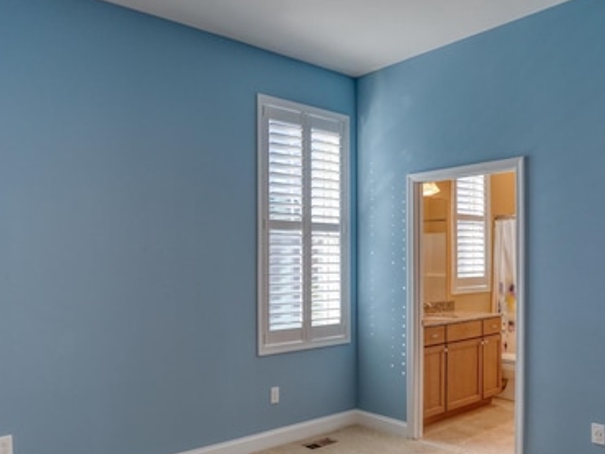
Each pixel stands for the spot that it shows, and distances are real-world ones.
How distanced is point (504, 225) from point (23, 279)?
4.97m

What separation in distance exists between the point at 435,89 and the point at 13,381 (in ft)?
11.7

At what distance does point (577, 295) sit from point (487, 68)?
1.69 meters

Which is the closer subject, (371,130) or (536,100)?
(536,100)

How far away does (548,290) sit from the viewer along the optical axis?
3.59 metres

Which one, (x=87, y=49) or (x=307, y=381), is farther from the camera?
(x=307, y=381)

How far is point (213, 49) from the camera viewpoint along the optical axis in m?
3.86

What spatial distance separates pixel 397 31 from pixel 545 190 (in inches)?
59.1

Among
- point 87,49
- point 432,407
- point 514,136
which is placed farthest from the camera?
point 432,407

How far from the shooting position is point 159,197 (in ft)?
11.5

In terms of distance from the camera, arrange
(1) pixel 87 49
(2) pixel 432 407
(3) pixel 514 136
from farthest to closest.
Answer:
(2) pixel 432 407, (3) pixel 514 136, (1) pixel 87 49

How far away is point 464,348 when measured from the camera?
16.3 feet

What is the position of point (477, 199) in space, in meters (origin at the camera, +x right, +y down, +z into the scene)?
(1.89, -0.29, 5.98)

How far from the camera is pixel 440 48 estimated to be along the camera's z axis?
14.0 ft

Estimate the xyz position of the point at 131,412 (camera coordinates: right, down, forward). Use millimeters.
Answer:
(-1104, 1198, 3280)

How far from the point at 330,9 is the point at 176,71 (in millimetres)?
1094

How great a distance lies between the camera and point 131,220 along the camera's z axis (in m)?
3.36

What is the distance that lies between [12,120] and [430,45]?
118 inches

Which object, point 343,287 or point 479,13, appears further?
point 343,287

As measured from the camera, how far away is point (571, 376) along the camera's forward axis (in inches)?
136

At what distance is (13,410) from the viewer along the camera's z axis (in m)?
2.81

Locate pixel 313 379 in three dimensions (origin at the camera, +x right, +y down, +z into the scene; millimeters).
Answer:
(88, 1271, 4354)

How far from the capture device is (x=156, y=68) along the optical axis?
355cm
